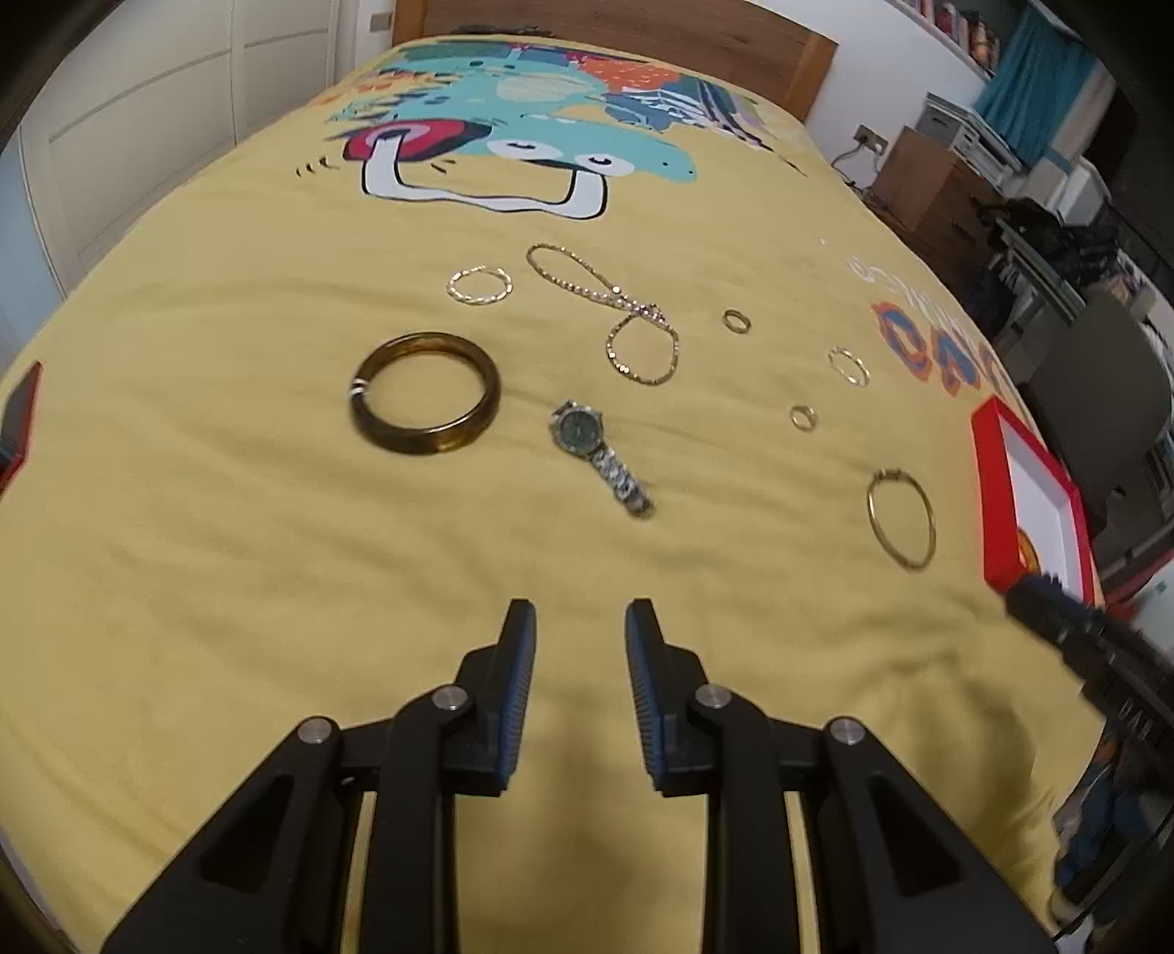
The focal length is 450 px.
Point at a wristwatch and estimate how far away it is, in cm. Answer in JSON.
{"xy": [577, 425], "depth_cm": 21.3}
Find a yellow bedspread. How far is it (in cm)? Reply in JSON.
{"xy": [218, 568], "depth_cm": 14.9}
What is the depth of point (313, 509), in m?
0.171
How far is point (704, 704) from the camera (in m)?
0.076
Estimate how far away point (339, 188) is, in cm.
31.1
